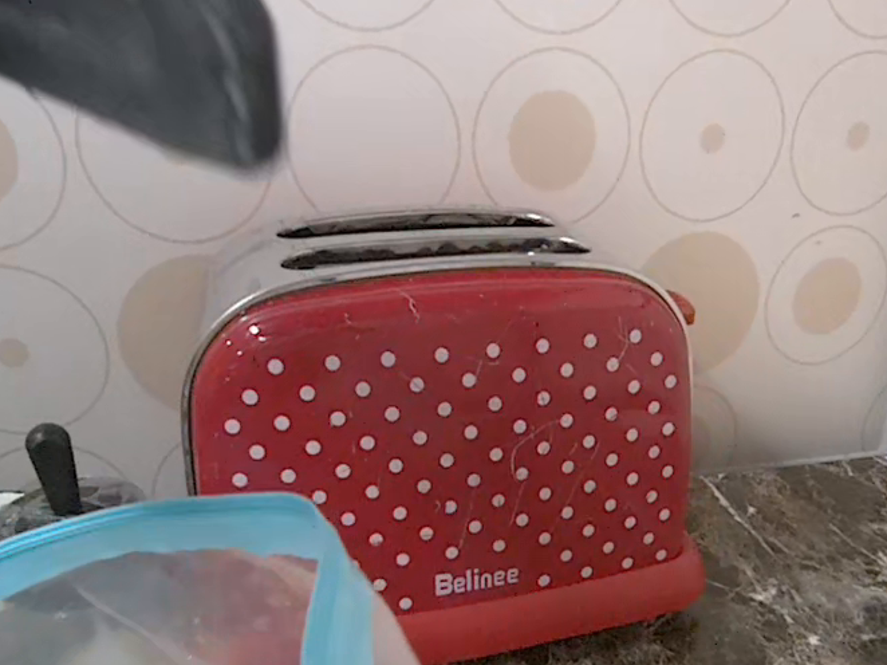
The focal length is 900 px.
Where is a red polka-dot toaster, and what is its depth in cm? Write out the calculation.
Pixel: (442, 374)
Opposite edges: (185, 454), (690, 419)
Size in pixels = sqrt((690 - 185)^2 + (454 - 419)^2) = 506 px
True size: about 24.1 cm
Depth = focal length * true size / size in pixels = 900 * 24.1 / 506 = 42.9 cm
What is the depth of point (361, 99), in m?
0.530
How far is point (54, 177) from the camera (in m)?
0.506
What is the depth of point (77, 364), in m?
0.557
